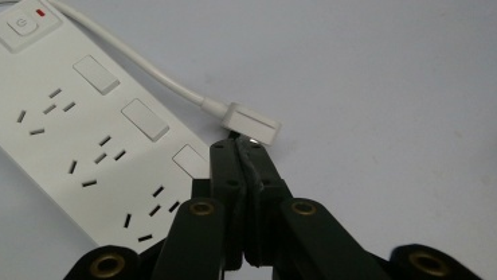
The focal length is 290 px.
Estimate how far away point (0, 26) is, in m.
0.184
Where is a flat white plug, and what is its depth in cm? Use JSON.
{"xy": [255, 121], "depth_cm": 18.1}
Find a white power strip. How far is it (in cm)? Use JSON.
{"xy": [65, 127], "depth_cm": 17.1}
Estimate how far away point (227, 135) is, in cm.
21.3
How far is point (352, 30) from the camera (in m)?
0.265
